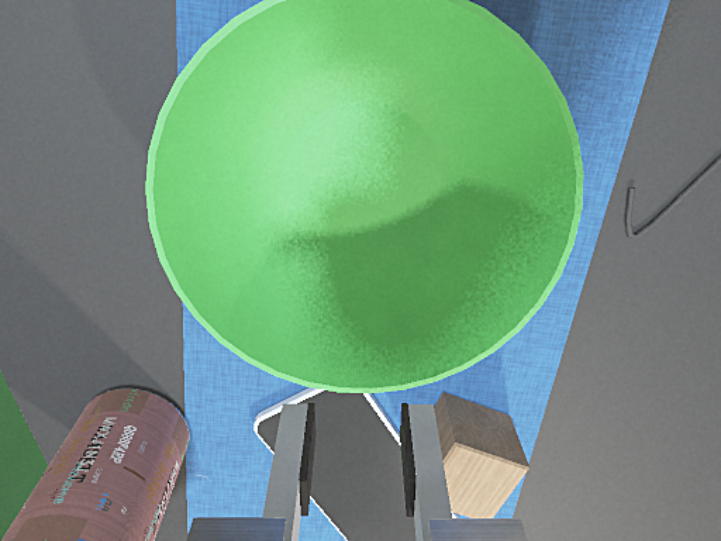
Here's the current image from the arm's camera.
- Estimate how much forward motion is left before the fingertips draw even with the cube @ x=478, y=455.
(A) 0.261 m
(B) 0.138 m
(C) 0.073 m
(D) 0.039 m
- B
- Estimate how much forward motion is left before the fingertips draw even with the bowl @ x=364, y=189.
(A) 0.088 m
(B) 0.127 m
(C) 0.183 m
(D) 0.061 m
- C
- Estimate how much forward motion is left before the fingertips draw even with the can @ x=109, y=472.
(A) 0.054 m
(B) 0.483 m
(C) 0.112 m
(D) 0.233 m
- C
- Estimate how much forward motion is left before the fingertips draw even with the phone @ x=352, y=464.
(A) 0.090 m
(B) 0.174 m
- B
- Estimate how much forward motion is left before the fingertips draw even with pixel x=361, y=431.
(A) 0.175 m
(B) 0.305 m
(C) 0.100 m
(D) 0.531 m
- A
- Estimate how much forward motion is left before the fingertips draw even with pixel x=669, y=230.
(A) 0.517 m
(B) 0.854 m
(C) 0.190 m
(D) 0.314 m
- C
